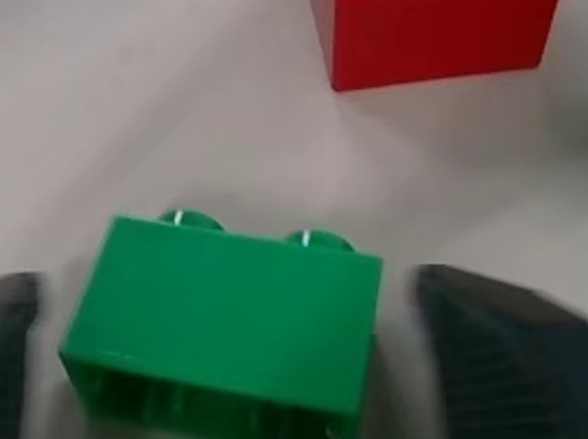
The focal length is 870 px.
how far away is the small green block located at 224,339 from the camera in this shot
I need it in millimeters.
91 millimeters

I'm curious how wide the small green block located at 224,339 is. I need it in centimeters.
3.1 centimeters

